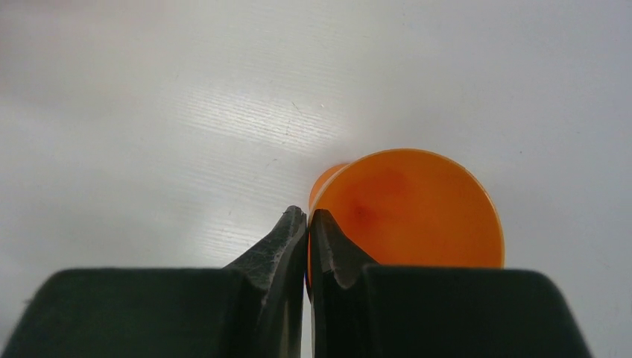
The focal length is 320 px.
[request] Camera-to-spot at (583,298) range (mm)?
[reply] Approximately 300 mm
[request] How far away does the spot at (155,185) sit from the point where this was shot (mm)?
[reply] Approximately 302 mm
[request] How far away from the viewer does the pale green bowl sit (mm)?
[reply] I'd need a view that shows the pale green bowl, and this one doesn't.
